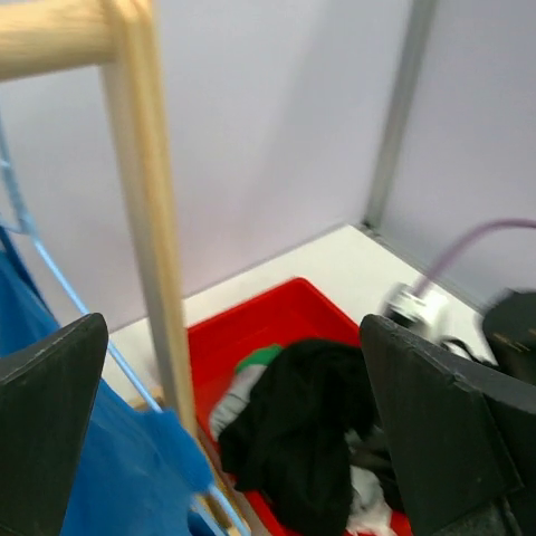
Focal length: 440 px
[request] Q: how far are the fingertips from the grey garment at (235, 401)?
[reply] 441 millimeters
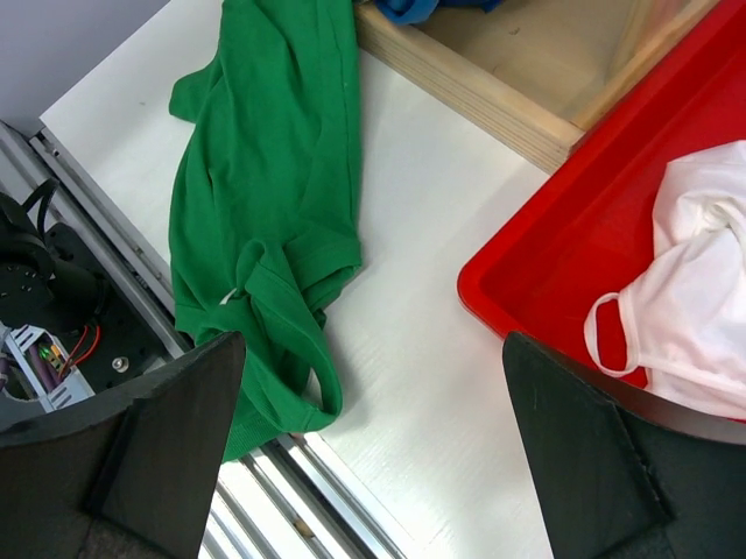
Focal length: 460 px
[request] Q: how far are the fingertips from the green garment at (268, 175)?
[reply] 332 millimeters
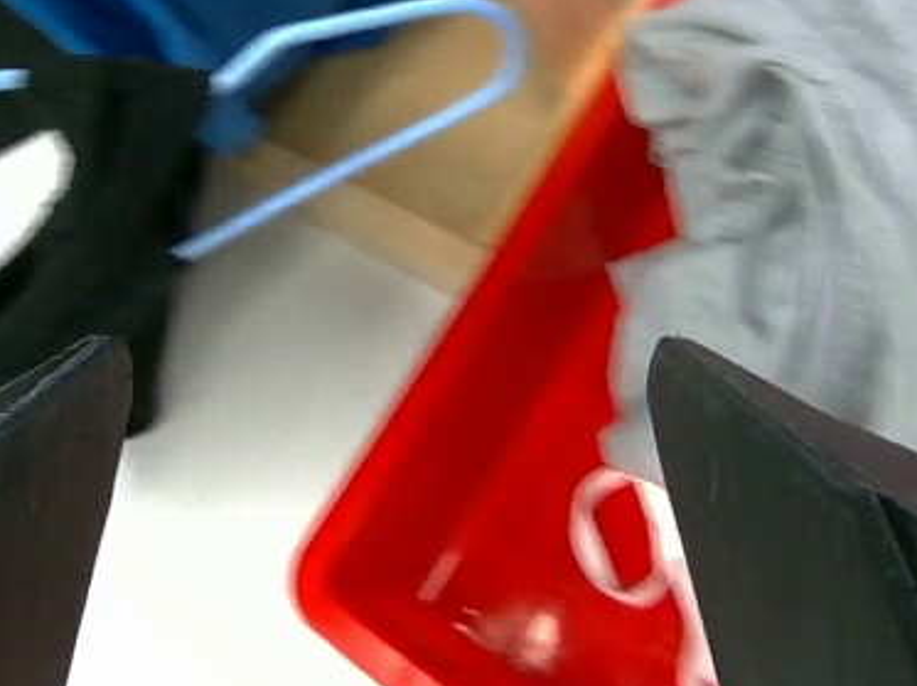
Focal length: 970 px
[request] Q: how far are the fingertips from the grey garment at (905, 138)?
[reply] 187 millimeters
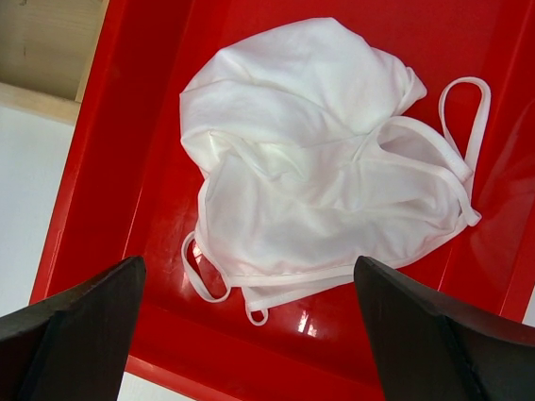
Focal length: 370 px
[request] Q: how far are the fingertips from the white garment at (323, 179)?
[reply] 125 millimeters
